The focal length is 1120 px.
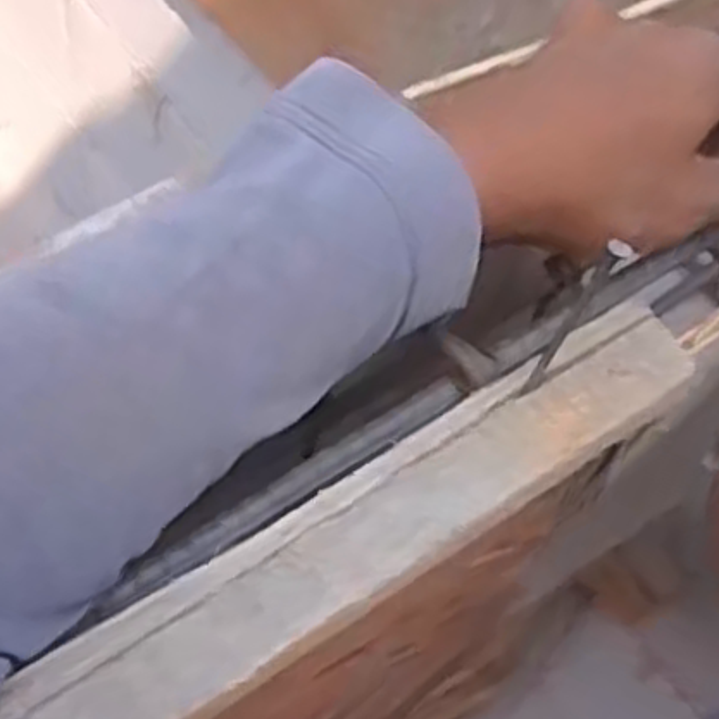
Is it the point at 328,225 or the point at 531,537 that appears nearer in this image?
the point at 328,225

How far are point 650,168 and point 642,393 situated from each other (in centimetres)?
7.3

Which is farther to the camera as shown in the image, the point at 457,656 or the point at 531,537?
the point at 457,656

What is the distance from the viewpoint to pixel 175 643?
1.047 feet

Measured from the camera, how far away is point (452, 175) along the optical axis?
353 mm

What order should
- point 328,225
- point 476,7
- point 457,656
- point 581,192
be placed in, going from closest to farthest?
point 328,225 → point 581,192 → point 457,656 → point 476,7

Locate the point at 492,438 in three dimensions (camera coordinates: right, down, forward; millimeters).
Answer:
(42, 26, 368)

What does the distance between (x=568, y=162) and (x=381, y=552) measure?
0.14 m

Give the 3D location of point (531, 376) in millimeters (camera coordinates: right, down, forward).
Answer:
(57, 7, 384)

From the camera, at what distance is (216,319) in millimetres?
310

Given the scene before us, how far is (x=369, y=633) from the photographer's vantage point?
1.560ft

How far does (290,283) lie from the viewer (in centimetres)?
32.2

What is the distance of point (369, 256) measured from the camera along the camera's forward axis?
33.8cm

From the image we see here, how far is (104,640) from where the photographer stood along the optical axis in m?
0.32

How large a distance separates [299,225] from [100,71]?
1.01 meters

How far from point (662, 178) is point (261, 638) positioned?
197mm

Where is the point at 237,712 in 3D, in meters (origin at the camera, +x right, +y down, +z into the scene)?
(-0.049, 0.142, 0.437)

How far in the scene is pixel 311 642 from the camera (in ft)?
1.09

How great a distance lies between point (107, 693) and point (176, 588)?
1.51 inches

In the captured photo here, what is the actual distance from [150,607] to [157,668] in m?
0.02

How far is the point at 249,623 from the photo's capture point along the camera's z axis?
32.4 centimetres

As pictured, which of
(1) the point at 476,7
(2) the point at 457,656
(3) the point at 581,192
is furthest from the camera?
(1) the point at 476,7
